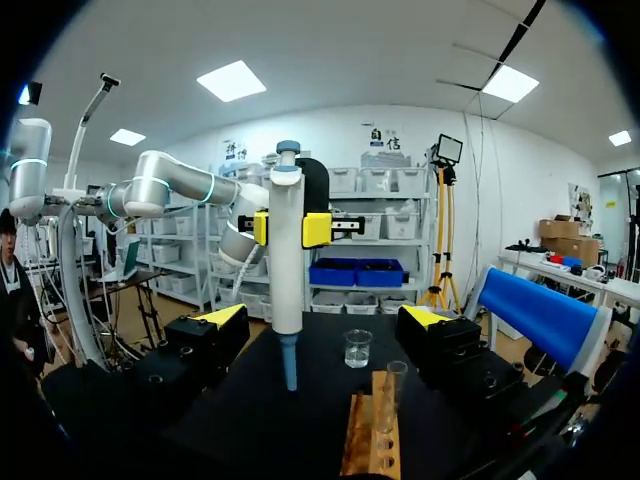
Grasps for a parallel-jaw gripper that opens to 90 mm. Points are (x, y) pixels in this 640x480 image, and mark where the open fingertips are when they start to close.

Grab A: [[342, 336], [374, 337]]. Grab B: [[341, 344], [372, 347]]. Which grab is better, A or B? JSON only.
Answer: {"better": "B", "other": "slips"}

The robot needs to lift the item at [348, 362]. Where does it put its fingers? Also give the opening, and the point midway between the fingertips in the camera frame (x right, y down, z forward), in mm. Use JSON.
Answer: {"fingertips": [[339, 344], [375, 346]], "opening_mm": 85, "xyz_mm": [79, 267, 449]}

